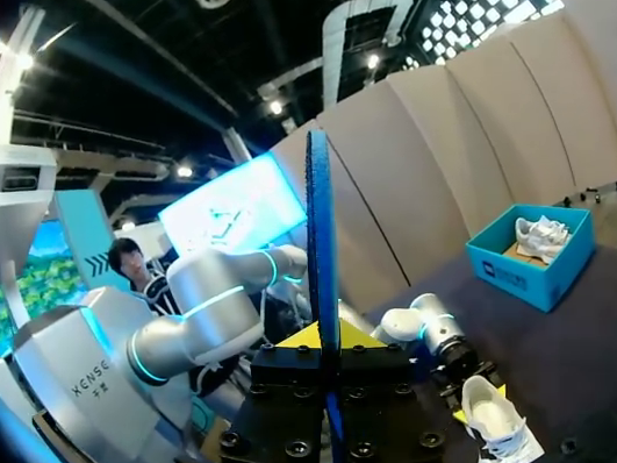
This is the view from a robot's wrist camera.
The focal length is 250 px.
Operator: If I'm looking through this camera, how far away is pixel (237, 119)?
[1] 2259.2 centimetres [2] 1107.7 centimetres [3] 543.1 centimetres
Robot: 3
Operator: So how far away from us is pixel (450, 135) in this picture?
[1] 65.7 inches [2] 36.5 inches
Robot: 1
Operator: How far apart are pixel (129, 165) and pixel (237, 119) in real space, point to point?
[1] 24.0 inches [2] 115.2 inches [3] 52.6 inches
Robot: 2
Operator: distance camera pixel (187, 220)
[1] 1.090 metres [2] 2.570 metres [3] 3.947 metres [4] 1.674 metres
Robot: 4
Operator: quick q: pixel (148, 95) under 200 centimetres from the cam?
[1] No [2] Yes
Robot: 1
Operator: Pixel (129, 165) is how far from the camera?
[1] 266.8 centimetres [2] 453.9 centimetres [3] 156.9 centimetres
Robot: 2
